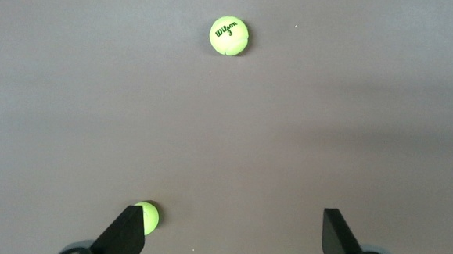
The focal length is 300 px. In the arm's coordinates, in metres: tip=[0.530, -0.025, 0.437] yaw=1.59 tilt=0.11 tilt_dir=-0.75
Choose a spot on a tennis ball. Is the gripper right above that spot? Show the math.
Tennis ball: pixel (228, 35)
Where the gripper would land: (265, 105)
Error right in the picture ≈ -0.059 m
Error up in the picture ≈ 0.130 m
Picture right, in the arm's axes = (cos(yaw), sin(yaw)) = (cos(1.59), sin(1.59)) = (-0.019, 1.000)
Picture up, in the arm's axes = (-sin(yaw), cos(yaw)) = (-1.000, -0.019)
Move = error right * picture right + error up * picture up = -0.059 * (-0.019, 1.000) + 0.130 * (-1.000, -0.019) = (-0.129, -0.061) m
New position = tip + move = (0.530, -0.025) + (-0.129, -0.061) = (0.401, -0.086) m
Length of the move = sqrt((-0.129)^2 + (-0.061)^2) = 0.143 m
Lined up (within 0.02 m)? 0.143 >= 0.02, so no
